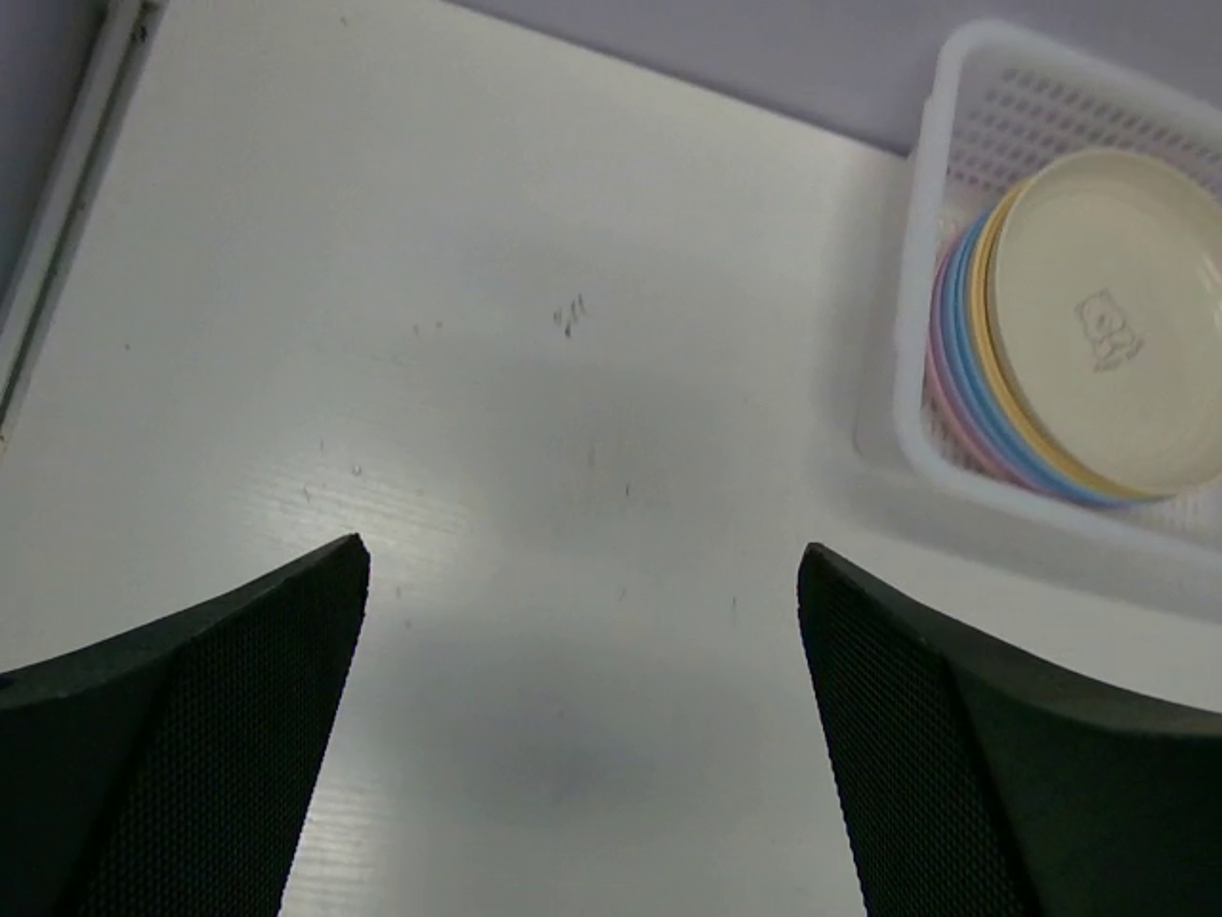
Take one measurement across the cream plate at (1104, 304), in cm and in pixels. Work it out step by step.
Actual span: about 18.6 cm
Edges: (1105, 151), (1105, 476)
Span in the image = 476 - 151 = 325 px
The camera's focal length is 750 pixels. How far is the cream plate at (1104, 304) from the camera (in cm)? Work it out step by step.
Depth = focal length * actual span / span in the image = 750 * 18.6 / 325 = 42.9 cm
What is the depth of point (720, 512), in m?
0.42
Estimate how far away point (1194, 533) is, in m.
0.50
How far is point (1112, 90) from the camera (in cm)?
41.4
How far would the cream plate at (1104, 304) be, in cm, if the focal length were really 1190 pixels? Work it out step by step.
Depth = focal length * actual span / span in the image = 1190 * 18.6 / 325 = 68.1 cm
